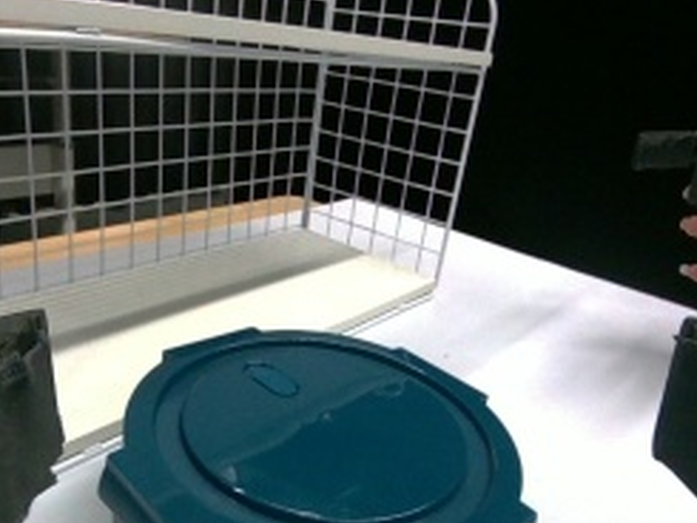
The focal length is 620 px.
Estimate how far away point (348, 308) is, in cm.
46.5
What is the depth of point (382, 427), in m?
0.240
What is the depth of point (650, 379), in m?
0.453
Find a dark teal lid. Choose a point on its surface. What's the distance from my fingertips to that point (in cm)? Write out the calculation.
Where the fingertips would meet: pixel (351, 356), depth ≈ 11.4 cm
Dark teal lid: pixel (314, 464), depth ≈ 21.6 cm
Ahead = object depth - fingertip depth = 21.6 - 11.4 = 10.2 cm
Right of the fingertips ≈ -0.4 cm
Down from the fingertips ≈ 4.4 cm
Total distance = √(ahead² + right² + down²) = √(10.2² + (-0.4)² + 4.4²) = 11.1 cm
